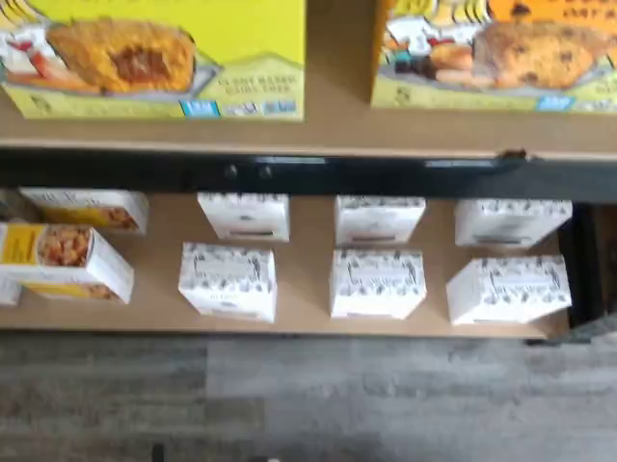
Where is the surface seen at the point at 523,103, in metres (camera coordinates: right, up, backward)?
(0.114, 0.076, -0.321)

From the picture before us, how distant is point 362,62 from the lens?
341 millimetres

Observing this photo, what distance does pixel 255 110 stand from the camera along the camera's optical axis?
317mm

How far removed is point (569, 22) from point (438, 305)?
73.8cm

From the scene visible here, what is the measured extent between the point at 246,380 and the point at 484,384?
1.325ft

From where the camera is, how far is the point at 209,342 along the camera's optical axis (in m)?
1.01

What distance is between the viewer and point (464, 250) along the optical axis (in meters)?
0.99

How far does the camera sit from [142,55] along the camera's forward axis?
0.27m

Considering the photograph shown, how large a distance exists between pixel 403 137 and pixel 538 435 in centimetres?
80.7

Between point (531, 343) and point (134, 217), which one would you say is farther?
point (531, 343)

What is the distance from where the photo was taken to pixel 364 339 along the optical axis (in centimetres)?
101.0

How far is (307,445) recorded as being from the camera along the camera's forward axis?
3.141ft

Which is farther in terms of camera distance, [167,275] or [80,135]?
[167,275]

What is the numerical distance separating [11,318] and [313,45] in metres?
0.81

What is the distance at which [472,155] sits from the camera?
32.7cm

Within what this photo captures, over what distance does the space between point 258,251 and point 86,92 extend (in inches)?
19.72

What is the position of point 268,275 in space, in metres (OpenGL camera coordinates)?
(-0.065, -0.046, -0.779)

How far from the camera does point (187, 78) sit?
29.0 cm

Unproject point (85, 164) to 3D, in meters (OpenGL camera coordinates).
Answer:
(-0.137, 0.046, -0.346)

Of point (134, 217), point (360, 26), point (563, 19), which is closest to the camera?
point (563, 19)

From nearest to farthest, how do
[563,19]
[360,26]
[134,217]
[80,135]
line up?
[563,19] < [80,135] < [360,26] < [134,217]

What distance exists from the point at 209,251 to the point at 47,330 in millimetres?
407
